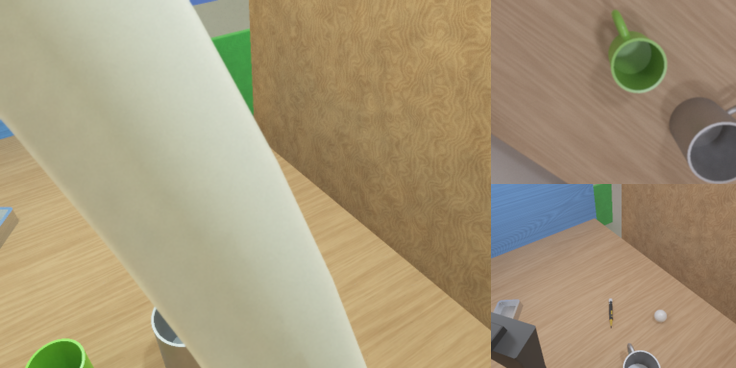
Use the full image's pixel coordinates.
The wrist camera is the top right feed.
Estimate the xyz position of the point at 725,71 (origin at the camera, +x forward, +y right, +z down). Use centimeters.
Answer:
(43.7, 16.6, -3.0)

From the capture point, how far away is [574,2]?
0.394 metres

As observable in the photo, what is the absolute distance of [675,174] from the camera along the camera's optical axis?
48.5cm

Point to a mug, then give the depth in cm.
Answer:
(635, 59), 41.9 cm

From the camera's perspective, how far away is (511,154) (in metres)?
0.591

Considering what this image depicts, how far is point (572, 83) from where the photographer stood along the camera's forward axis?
0.429 m

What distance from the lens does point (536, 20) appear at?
1.307ft

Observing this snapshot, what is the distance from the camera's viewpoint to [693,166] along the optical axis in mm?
391

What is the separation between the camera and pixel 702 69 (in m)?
0.434

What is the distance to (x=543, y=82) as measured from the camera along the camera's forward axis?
0.426m
